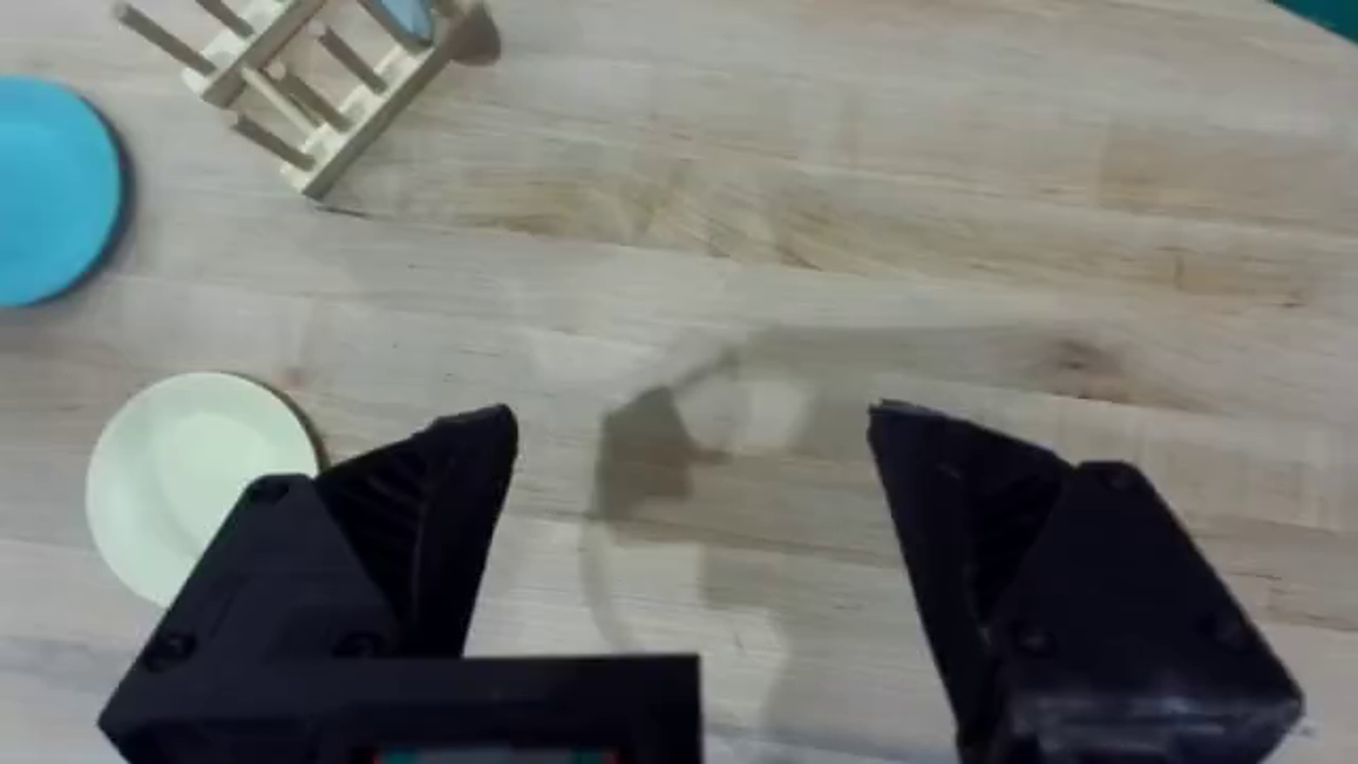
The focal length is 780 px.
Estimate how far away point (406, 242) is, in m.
0.382
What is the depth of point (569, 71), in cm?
38.2
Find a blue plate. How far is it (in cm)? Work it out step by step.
Pixel: (64, 183)
Endpoints: (62, 88), (62, 289)
Size in pixels = 289 - 88 = 201 px
True size ~ 10.0 cm
Depth = focal length * true size / size in pixels = 780 * 10.0 / 201 = 38.8 cm
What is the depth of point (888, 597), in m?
0.365
